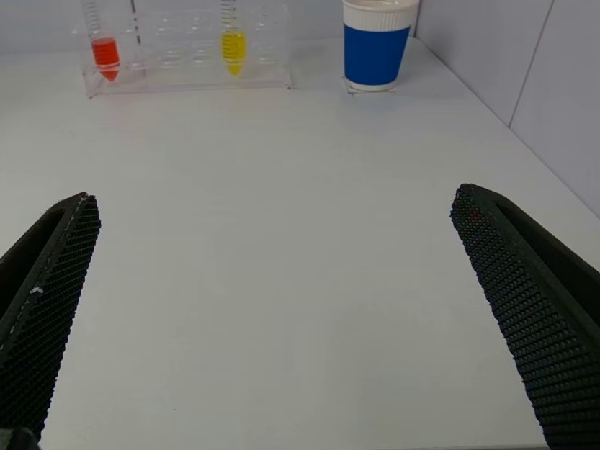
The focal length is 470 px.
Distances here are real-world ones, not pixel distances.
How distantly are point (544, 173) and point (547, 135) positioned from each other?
0.112ft

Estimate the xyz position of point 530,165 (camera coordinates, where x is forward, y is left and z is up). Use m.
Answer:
(0.421, -0.192, 0.051)

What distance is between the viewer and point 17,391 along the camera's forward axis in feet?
0.240

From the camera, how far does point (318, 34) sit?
0.681 meters

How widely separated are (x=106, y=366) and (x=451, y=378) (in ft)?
0.591

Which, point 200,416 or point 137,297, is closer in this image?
point 200,416

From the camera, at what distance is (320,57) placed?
2.039 feet

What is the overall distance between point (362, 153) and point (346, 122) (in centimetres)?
6.2

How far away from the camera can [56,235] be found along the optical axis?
0.098 metres

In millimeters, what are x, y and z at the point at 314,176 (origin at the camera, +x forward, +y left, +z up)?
(397, -11, 41)

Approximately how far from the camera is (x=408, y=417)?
23.0 cm

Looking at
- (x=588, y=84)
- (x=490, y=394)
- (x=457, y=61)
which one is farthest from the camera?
(x=457, y=61)

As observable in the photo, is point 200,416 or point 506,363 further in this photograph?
point 506,363

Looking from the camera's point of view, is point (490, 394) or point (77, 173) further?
point (77, 173)

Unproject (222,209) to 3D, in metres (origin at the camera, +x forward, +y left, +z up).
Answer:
(0.354, 0.060, 0.012)

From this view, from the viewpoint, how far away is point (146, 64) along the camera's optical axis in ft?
1.716

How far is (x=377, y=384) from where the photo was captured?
244 mm

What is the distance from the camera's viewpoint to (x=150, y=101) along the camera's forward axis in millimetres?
505

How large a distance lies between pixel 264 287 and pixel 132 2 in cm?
51.8

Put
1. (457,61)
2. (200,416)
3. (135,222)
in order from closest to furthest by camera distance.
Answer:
(200,416) < (135,222) < (457,61)

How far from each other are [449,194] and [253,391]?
0.227 meters

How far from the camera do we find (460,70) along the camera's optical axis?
0.571 metres

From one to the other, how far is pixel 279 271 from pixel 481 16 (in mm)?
387
